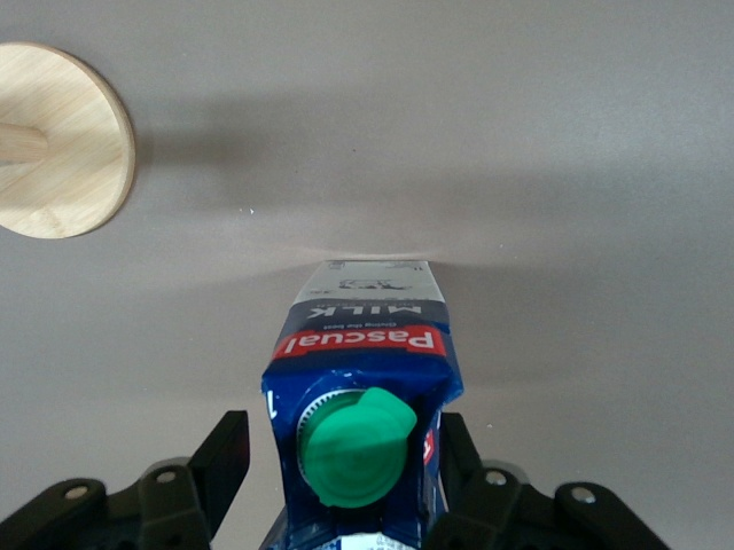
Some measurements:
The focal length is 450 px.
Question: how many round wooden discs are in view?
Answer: Just one

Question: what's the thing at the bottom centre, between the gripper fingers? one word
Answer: Carton

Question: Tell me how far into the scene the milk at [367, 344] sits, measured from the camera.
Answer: 14.6cm

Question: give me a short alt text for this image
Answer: A robot gripper is positioned around a blue Pascual milk carton on a plain grey surface, with a round wooden object at the left.

